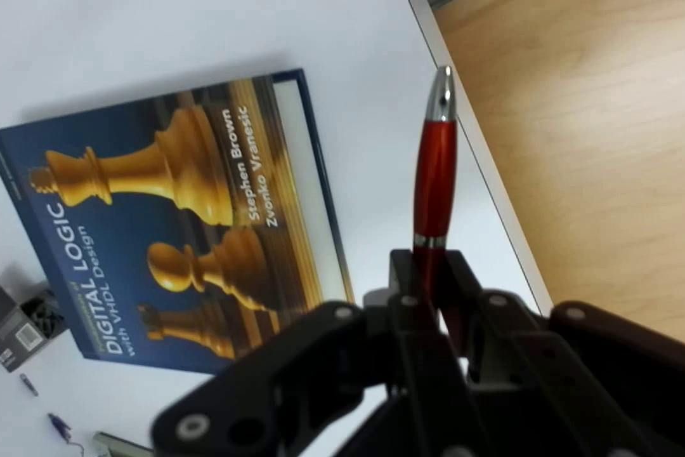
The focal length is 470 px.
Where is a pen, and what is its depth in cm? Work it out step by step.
Position in the image: (439, 140)
Edge pixels: (415, 179), (454, 182)
Size in pixels = √((454 - 415)² + (182 - 179)²) = 39 px
True size ≈ 1.2 cm
Depth = focal length × true size / size in pixels = 470 × 1.2 / 39 = 14.5 cm
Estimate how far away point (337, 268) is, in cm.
29.0
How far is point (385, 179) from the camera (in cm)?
26.4
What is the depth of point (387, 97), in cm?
24.6
